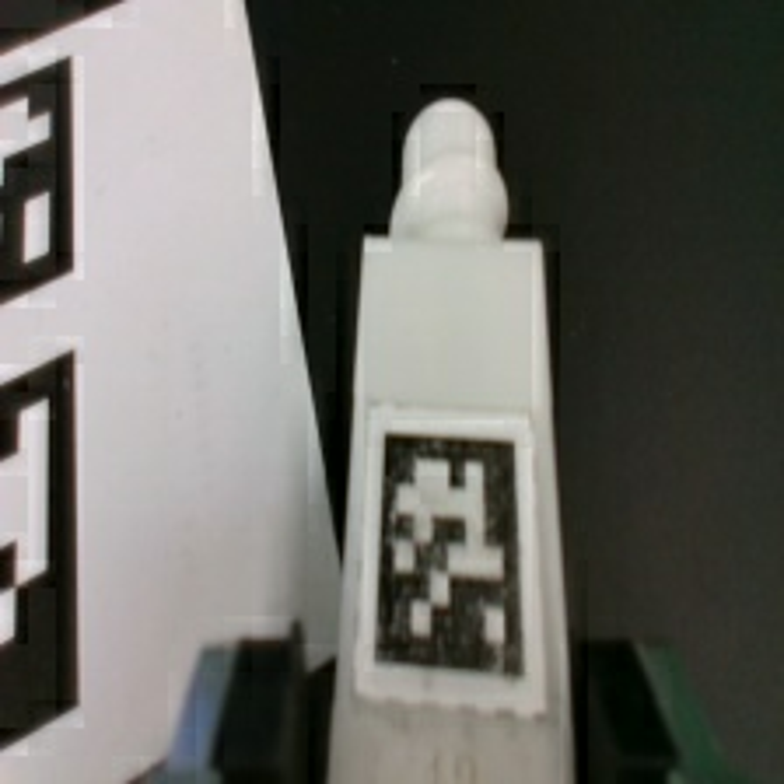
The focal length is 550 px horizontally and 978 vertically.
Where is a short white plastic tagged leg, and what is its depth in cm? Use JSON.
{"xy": [449, 421], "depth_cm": 8.1}
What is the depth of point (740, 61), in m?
0.146
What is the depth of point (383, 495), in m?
0.078
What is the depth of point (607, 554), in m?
0.105
